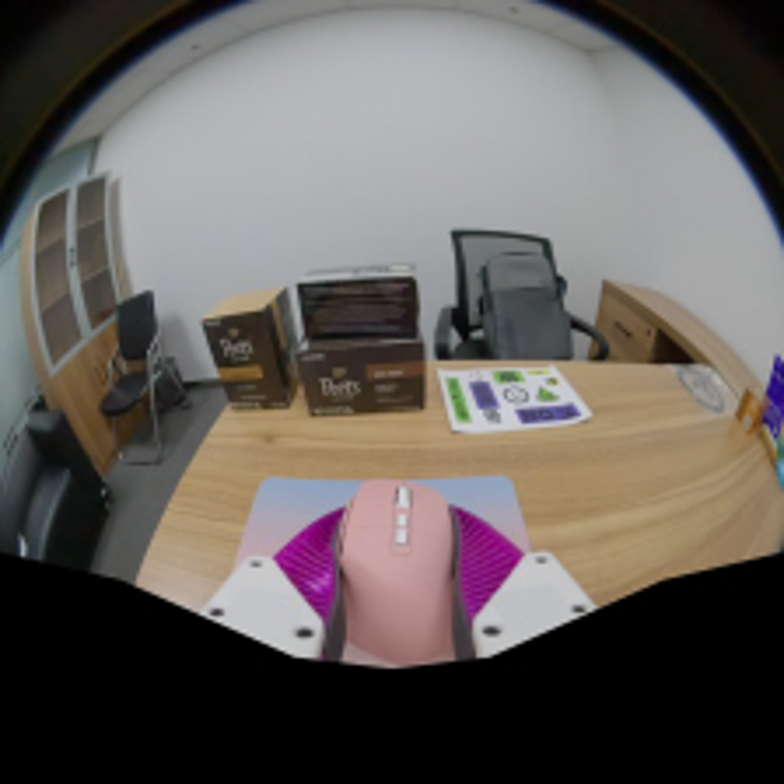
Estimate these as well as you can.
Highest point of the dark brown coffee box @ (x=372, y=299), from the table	17.3 centimetres.
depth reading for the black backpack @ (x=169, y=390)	168.5 centimetres.
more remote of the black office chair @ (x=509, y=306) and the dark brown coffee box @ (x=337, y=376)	The black office chair.
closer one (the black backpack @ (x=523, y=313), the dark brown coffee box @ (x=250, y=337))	The dark brown coffee box.
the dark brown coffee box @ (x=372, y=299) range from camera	32.6 centimetres.
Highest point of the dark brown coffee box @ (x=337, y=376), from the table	9.8 centimetres.
